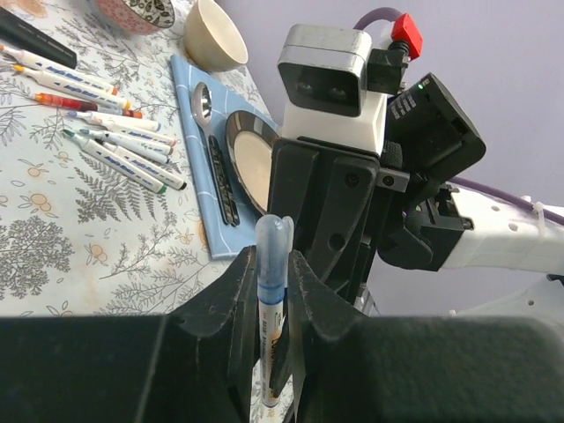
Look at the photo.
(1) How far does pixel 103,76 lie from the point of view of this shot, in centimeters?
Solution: 38.1
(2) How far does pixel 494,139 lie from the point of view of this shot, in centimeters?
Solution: 63.8
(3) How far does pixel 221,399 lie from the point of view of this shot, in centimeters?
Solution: 6.4
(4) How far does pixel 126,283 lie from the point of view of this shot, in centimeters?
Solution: 30.7
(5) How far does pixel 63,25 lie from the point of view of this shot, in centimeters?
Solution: 36.3
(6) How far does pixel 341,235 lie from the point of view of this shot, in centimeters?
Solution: 17.8
